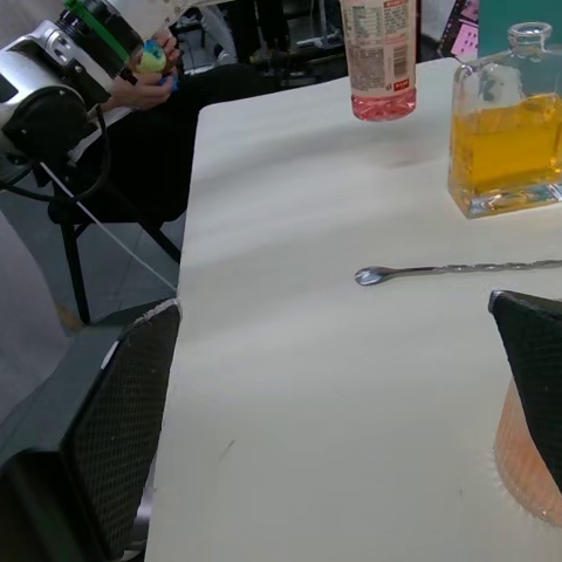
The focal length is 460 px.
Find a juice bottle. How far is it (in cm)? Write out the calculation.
Location: (379, 26)
Edge pixels: (348, 60), (415, 60)
Apparent size = 415 − 348 = 67 px
Physical size ≈ 6.4 cm
Depth = focal length × physical size / apparent size = 460 × 6.4 / 67 = 43.9 cm
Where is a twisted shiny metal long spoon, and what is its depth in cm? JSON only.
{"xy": [377, 274], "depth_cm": 36.1}
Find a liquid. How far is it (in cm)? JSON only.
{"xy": [507, 149], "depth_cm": 36.1}
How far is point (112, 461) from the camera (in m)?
0.067
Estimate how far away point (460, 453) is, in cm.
25.1
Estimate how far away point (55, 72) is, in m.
0.354
